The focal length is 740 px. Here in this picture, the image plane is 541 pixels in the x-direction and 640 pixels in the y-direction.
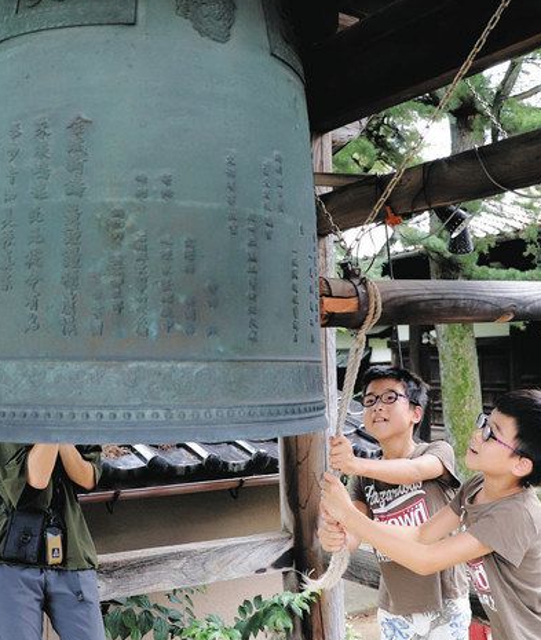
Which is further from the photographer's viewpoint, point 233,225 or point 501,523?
point 501,523

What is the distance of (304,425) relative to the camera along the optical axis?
1.60m

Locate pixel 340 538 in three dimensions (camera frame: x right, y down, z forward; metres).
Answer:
(0.24, 0.75, 2.51)

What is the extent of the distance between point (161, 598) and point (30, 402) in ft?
13.5

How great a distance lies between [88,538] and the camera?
309 centimetres

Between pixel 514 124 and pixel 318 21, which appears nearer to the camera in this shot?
pixel 318 21

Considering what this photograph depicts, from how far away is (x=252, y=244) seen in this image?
1554 millimetres

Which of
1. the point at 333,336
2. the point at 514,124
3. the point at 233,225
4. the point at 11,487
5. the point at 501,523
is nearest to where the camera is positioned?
the point at 233,225

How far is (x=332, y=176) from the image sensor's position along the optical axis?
3.67m

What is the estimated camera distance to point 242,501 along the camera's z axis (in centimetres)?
558

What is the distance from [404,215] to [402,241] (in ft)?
13.8

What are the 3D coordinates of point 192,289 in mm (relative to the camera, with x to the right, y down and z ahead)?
(-153, -59, 1439)

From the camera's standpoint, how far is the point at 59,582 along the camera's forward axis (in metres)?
2.95

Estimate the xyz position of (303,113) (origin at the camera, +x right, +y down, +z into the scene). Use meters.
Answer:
(0.08, -0.51, 1.82)

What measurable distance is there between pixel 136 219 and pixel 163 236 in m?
0.06

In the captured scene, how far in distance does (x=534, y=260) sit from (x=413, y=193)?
22.9ft

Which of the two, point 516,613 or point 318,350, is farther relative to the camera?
point 516,613

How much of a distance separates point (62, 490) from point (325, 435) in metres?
1.45

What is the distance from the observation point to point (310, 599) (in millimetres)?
4032

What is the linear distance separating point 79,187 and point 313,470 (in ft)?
9.19

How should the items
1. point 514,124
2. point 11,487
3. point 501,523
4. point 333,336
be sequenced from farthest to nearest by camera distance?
point 514,124 > point 333,336 > point 11,487 > point 501,523

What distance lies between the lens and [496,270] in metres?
8.57

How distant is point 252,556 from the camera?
3927 millimetres
